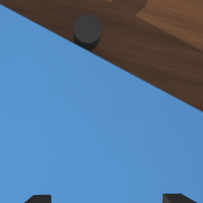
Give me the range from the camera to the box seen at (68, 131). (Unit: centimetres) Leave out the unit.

15.5

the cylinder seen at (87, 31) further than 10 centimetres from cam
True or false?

true

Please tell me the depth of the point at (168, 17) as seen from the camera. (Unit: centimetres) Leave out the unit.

19.0

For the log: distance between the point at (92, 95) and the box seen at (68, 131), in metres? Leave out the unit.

0.027

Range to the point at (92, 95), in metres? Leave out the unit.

0.158

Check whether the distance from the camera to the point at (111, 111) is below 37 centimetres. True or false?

true

